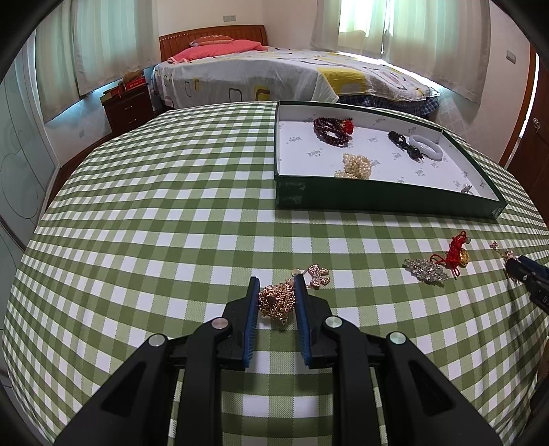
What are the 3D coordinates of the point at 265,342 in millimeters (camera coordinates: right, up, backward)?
(-7, -67, -114)

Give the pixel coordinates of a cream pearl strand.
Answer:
[355,165]

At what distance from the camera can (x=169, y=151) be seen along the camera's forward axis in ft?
0.847

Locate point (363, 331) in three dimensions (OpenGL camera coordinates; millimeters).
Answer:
(56, -65, -116)

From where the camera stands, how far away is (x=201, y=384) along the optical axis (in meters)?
0.045

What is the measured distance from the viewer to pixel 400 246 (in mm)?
157

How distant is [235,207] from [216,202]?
0.020 meters

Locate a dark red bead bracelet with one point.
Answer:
(331, 128)

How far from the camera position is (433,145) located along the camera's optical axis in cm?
28.2

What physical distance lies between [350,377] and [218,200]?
0.581 ft

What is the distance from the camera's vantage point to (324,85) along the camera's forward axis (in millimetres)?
437

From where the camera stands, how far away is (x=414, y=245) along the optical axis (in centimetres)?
15.8

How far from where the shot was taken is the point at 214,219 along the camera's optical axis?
0.576 feet

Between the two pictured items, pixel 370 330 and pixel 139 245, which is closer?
pixel 370 330

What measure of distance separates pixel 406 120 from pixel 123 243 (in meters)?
0.446

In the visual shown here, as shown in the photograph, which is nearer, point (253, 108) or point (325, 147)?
point (325, 147)

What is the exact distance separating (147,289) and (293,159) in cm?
19.8

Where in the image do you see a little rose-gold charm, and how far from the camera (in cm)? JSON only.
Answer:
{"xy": [317, 276], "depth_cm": 14.2}

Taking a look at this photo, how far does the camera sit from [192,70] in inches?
34.21

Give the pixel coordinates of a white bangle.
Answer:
(429, 148)

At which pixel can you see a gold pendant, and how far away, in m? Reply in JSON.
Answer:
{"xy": [455, 254], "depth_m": 0.140}

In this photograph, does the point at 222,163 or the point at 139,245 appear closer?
the point at 139,245

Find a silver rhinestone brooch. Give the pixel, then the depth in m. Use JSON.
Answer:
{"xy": [425, 270], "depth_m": 0.134}
